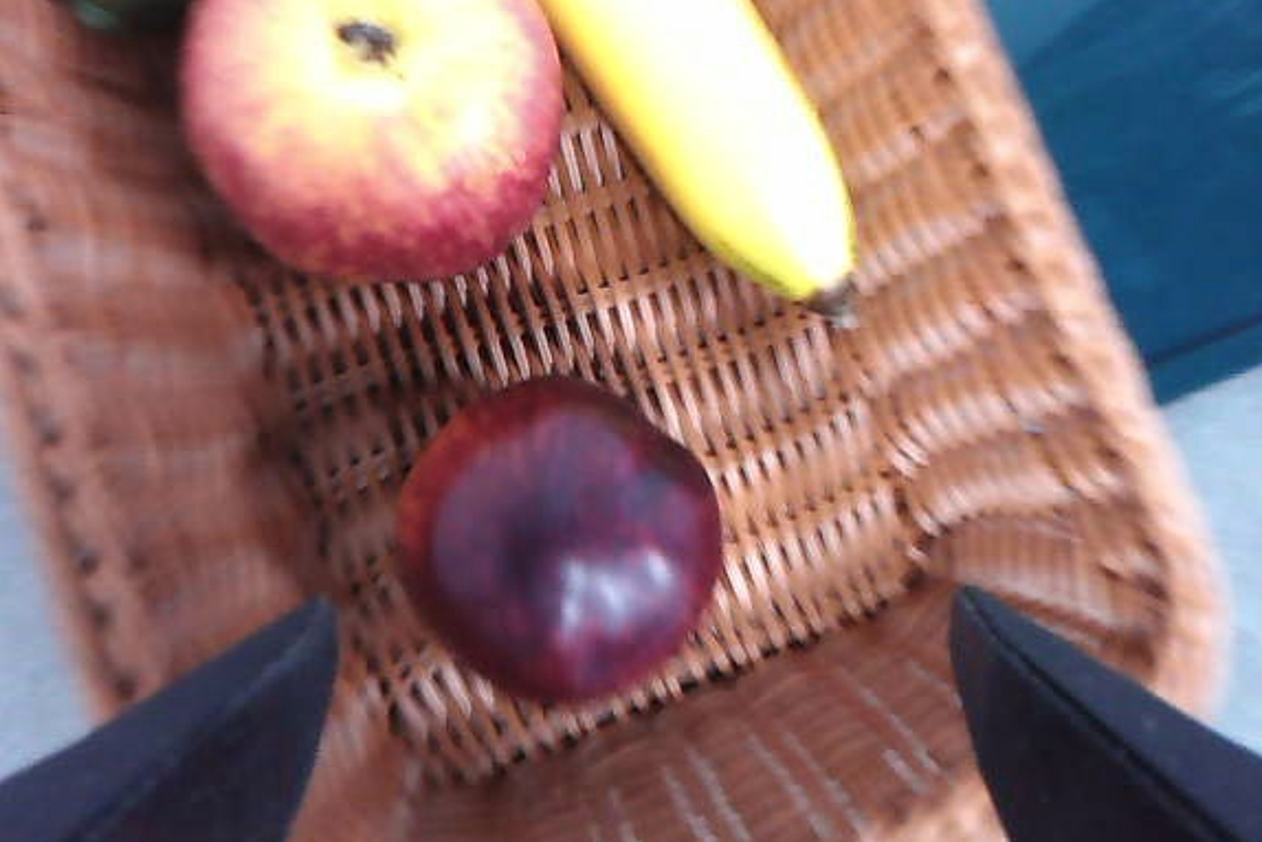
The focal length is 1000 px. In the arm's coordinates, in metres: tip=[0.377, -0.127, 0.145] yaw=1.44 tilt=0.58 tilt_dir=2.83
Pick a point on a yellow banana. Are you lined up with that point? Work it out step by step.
Yellow banana: pixel (665, 51)
Going straight down, the gripper lands at: (622, 615)
Gap right in the picture ≈ 0.010 m
Gap up in the picture ≈ 0.114 m
Picture right, in the arm's axes = (cos(yaw), sin(yaw)) = (cos(1.44), sin(1.44)) = (0.130, 0.991)
Picture up, in the arm's axes = (-sin(yaw), cos(yaw)) = (-0.991, 0.130)
Move = gap right × picture right + gap up × picture up = 0.010 × (0.130, 0.991) + 0.114 × (-0.991, 0.130) = (-0.112, 0.025) m
New position = tip + move = (0.377, -0.127) + (-0.112, 0.025) = (0.265, -0.102) m
Distance to move = √((-0.112)² + 0.025²) = 0.115 m
Lined up (within 0.02 m)? 0.115 ≥ 0.02, so no
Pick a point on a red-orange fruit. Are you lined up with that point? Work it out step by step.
Red-orange fruit: pixel (370, 86)
Going straight down, the gripper lands at: (622, 615)
Gap right in the picture ≈ -0.044 m
Gap up in the picture ≈ 0.089 m
Picture right, in the arm's axes = (cos(yaw), sin(yaw)) = (cos(1.44), sin(1.44)) = (0.130, 0.991)
Picture up, in the arm's axes = (-sin(yaw), cos(yaw)) = (-0.991, 0.130)
Move = gap right × picture right + gap up × picture up = -0.044 × (0.130, 0.991) + 0.089 × (-0.991, 0.130) = (-0.094, -0.032) m
New position = tip + move = (0.377, -0.127) + (-0.094, -0.032) = (0.283, -0.159) m
Distance to move = √((-0.094)² + (-0.032)²) = 0.099 m
Lined up (within 0.02 m)? 0.099 ≥ 0.02, so no
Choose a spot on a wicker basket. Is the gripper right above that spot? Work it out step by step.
Wicker basket: pixel (961, 469)
Going straight down, the gripper lands at: (622, 615)
Gap right in the picture ≈ 0.081 m
Gap up in the picture ≈ 0.031 m
Picture right, in the arm's axes = (cos(yaw), sin(yaw)) = (cos(1.44), sin(1.44)) = (0.130, 0.991)
Picture up, in the arm's axes = (-sin(yaw), cos(yaw)) = (-0.991, 0.130)
Move = gap right × picture right + gap up × picture up = 0.081 × (0.130, 0.991) + 0.031 × (-0.991, 0.130) = (-0.020, 0.084) m
New position = tip + move = (0.377, -0.127) + (-0.020, 0.084) = (0.357, -0.043) m
Distance to move = √((-0.020)² + 0.084²) = 0.086 m
Lined up (within 0.02 m)? 0.086 ≥ 0.02, so no
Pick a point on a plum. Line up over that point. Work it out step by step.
Plum: pixel (559, 537)
Going straight down, the gripper lands at: (622, 615)
Gap right in the picture ≈ -0.011 m
Gap up in the picture ≈ 0.014 m
Picture right, in the arm's axes = (cos(yaw), sin(yaw)) = (cos(1.44), sin(1.44)) = (0.130, 0.991)
Picture up, in the arm's axes = (-sin(yaw), cos(yaw)) = (-0.991, 0.130)
Move = gap right × picture right + gap up × picture up = -0.011 × (0.130, 0.991) + 0.014 × (-0.991, 0.130) = (-0.015, -0.009) m
New position = tip + move = (0.377, -0.127) + (-0.015, -0.009) = (0.362, -0.136) m
Distance to move = √((-0.015)² + (-0.009)²) = 0.017 m
Lined up to begin with (within 0.02 m)? 0.017 < 0.02, so yes
